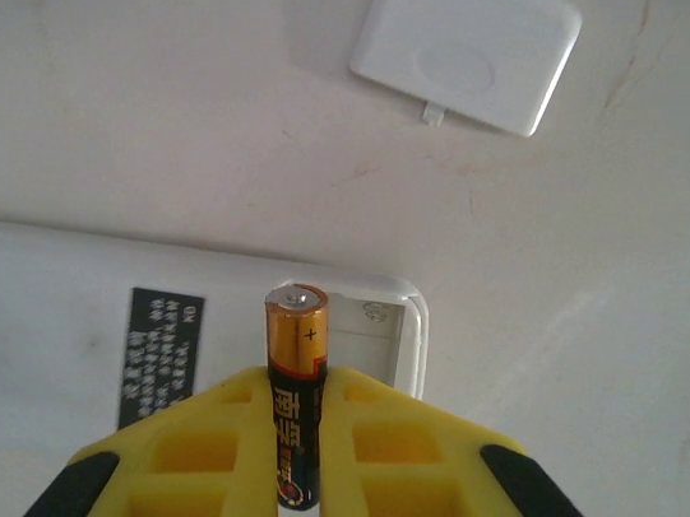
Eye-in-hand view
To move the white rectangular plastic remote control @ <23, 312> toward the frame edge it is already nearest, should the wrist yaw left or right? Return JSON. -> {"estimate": "right"}
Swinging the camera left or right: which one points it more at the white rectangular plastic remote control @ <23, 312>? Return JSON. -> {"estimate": "left"}
